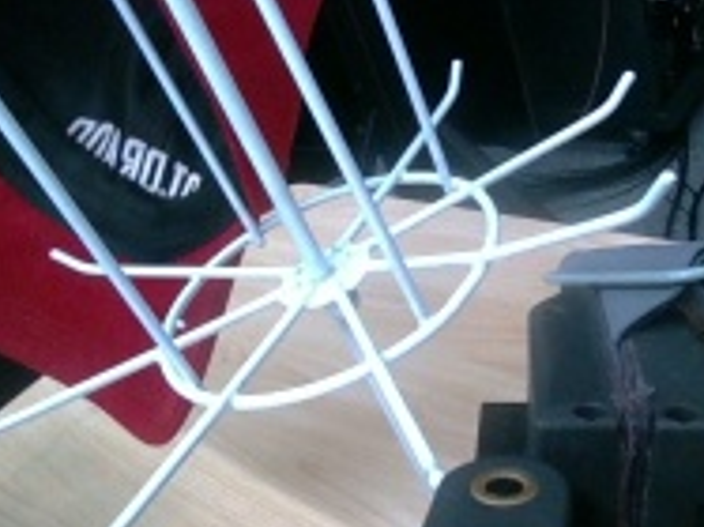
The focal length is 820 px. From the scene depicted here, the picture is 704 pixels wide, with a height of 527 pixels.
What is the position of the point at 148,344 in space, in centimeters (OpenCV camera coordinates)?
(-8.5, 3.6, 37.6)

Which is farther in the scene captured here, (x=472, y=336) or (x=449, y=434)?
(x=472, y=336)

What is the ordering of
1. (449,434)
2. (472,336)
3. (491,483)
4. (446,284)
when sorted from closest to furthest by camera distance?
(491,483), (449,434), (472,336), (446,284)

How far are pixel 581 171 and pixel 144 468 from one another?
1396mm

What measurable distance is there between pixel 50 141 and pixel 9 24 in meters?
0.05

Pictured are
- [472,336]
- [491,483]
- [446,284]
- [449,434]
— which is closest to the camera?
[491,483]

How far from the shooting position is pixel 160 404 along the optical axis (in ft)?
1.20

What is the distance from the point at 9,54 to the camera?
364 millimetres

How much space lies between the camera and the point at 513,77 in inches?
68.82

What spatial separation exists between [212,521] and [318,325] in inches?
6.37

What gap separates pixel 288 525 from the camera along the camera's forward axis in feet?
1.46

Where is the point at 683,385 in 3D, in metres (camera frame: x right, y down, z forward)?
(0.035, 0.013, 0.080)

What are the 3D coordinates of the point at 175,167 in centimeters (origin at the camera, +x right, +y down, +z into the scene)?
(-6.9, -3.8, 35.5)

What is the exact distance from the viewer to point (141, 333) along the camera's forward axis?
374mm

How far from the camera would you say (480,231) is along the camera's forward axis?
60.8cm

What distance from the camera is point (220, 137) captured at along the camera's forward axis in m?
0.33

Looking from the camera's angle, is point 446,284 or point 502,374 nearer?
point 502,374

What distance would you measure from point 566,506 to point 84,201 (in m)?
0.32

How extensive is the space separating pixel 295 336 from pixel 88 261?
23.6 centimetres

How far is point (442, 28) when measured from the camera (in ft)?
5.89

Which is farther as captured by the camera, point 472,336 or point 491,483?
point 472,336

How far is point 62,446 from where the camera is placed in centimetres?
58.2

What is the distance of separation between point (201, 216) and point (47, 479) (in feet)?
0.96
